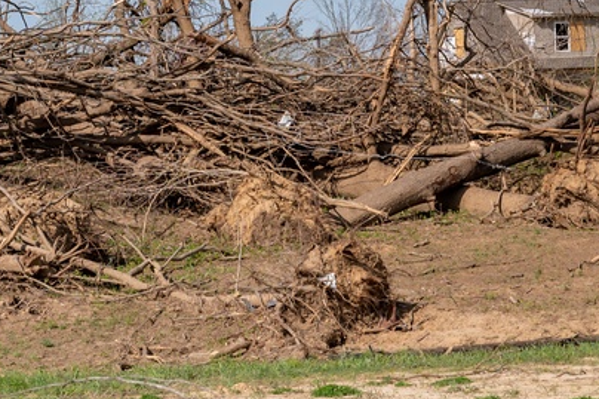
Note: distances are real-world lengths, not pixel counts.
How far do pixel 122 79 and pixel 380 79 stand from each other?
8.82 feet

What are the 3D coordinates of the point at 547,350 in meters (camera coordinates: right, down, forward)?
(1.53, 0.93, 8.75)

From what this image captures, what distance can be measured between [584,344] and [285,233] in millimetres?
3883

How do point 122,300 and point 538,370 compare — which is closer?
point 538,370

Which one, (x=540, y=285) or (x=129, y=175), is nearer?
(x=540, y=285)

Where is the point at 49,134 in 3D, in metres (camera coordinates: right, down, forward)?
(-2.51, -0.65, 13.72)

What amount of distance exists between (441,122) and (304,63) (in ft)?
5.18

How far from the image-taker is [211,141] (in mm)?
13526

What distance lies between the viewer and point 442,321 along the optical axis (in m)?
10.1

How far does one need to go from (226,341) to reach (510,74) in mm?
7272

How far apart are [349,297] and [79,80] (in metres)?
4.45

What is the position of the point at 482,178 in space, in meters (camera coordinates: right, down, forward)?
(1.89, -0.22, 14.44)

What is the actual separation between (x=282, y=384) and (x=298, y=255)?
3.45 meters

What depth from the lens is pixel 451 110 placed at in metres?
14.8

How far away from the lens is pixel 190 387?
24.9 ft

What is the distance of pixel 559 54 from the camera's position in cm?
3019

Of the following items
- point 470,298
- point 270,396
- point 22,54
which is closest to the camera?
point 270,396

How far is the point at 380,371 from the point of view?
8.48 m

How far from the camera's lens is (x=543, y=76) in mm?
16079

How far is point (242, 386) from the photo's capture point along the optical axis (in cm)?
805

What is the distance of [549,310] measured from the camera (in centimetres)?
1024

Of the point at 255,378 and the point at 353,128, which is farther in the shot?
the point at 353,128

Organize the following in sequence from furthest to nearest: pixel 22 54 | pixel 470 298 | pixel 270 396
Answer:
pixel 22 54 > pixel 470 298 > pixel 270 396
